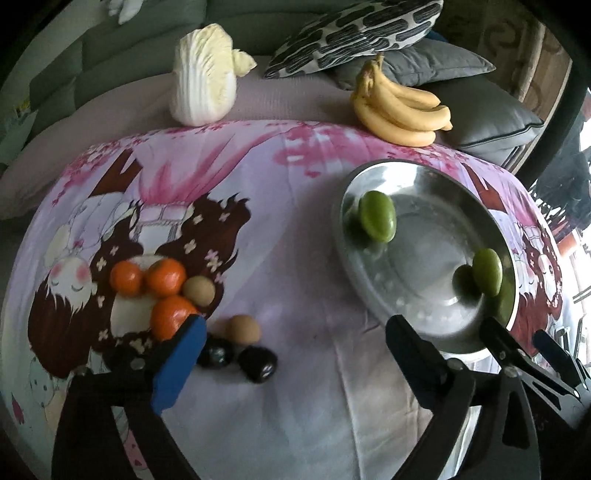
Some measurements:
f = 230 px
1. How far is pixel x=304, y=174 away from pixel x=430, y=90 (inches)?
18.4 in
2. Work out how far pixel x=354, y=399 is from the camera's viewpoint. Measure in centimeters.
14.6 cm
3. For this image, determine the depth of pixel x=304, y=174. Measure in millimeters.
253 mm
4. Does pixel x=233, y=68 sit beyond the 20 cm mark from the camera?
yep
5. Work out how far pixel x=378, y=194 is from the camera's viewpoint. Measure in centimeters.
20.8 cm
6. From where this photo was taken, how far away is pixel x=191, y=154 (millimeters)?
271 mm
